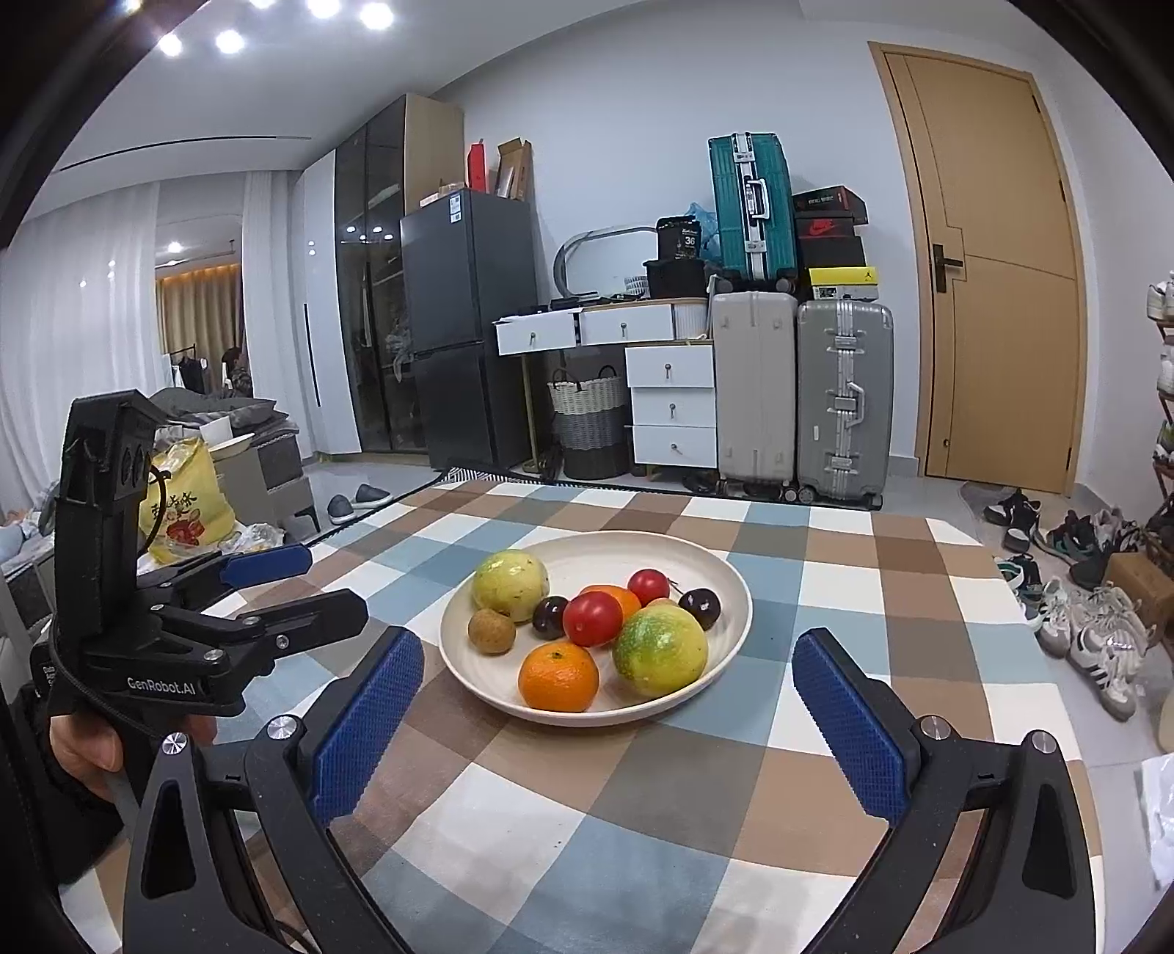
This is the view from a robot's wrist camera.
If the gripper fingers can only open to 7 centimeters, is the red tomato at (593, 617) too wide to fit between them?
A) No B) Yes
A
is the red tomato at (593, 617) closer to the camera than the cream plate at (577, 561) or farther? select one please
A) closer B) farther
A
